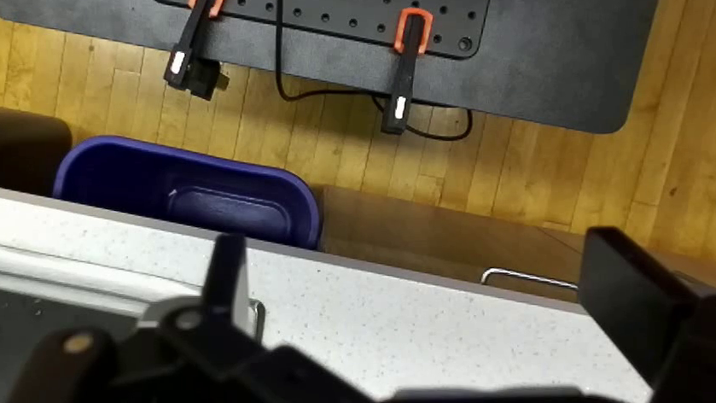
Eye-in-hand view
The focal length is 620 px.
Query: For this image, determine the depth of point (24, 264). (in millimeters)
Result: Approx. 507 mm.
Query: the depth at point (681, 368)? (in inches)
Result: Approx. 3.7 in.
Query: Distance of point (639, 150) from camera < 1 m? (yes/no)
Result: No.
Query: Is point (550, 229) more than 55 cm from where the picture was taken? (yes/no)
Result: Yes.
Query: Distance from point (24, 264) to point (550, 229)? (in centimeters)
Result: Approx. 103.9 cm.
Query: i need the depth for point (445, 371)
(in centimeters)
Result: Approx. 54.3 cm.
